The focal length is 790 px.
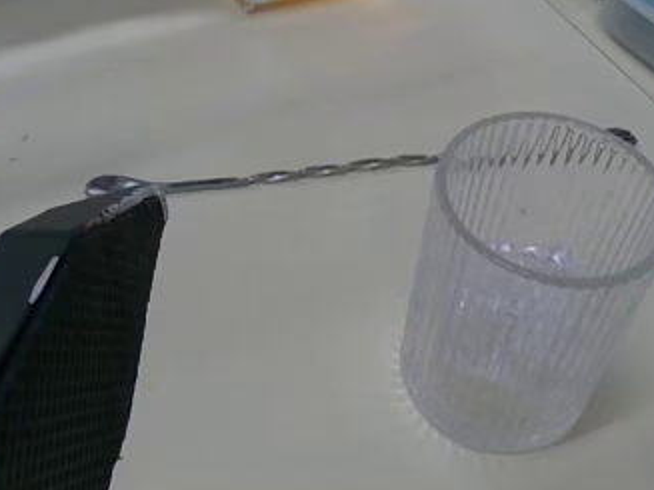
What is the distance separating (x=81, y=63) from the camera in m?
0.384

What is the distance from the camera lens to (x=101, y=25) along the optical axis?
405 mm

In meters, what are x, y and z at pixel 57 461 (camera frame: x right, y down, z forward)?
(-0.024, 0.019, 0.074)

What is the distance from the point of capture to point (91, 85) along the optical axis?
0.373 m

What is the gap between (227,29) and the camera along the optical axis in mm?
412

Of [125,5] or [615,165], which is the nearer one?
[615,165]

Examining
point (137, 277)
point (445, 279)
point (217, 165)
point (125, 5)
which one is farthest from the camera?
point (125, 5)

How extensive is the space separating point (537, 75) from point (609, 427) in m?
0.200

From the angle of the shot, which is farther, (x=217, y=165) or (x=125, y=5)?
(x=125, y=5)

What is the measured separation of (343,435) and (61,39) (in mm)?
250

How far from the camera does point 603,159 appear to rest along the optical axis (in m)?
0.237

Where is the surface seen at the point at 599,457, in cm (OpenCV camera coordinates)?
(9.1, 7.0, 27.0)

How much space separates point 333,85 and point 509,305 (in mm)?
206

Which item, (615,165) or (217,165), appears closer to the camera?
(615,165)

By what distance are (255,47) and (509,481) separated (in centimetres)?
24.7

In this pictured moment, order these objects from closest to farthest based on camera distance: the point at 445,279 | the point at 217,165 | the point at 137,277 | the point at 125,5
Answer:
the point at 137,277 < the point at 445,279 < the point at 217,165 < the point at 125,5

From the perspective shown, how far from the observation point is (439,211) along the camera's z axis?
0.719ft

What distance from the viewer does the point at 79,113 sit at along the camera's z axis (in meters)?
0.360

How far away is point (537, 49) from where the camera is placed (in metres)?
0.420

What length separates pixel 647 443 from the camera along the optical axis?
0.273 meters

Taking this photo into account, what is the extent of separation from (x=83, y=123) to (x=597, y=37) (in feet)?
0.915

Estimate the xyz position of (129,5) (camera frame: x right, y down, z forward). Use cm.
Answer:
(-10.7, -13.0, 41.7)

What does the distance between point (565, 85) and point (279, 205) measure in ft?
0.569
